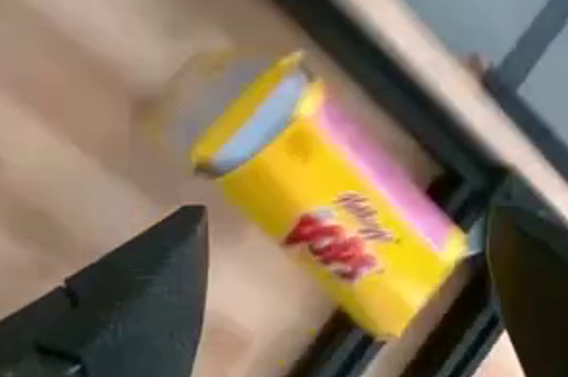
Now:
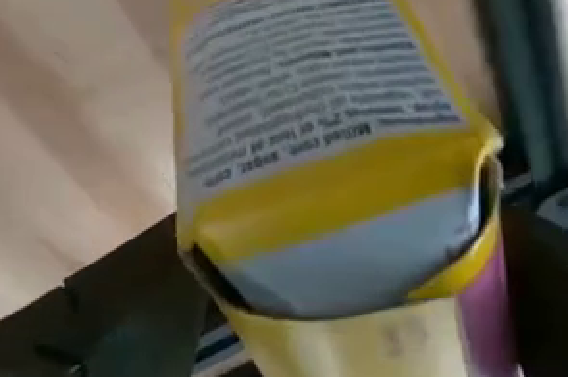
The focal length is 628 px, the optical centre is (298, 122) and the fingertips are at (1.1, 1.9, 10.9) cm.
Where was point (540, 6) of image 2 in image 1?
[404, 69]
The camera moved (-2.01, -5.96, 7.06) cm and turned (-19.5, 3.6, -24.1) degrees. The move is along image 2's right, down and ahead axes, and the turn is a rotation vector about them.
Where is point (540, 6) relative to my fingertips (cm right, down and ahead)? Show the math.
Match in image 1: (404, 69)
Lens distortion: small
With the camera's turn undone = (404, 69) rotated by (19.5, -3.6, 24.1) degrees = (431, -108)
Shift in y = -108 - 6 = -114 px
Pixels from centre = -108 - 122 = -230 px
Depth = (focal length · move down - pixels from centre · move ahead) / shift = (628 · (-5.96) - (-230) · 7.06) / (-114) = (-3742.88 - (-1623.8)) / (-114) = -2119.08 / (-114) = 18.6 cm
Right of the camera = (x - centre x) · depth / focal length = (540 - 298) · 18.6 / 628 = 7.2 cm
Down from the camera = (y - centre y) · depth / focal length = (6 - 122) · 18.6 / 628 = -3.4 cm
Offset = (right, down, depth) - fingertips = (7.2, -3.4, 18.6) - (1.1, 1.9, 10.9) = (6.1, -5.3, 7.7) cm
Would closing now pinch that exact spot? no
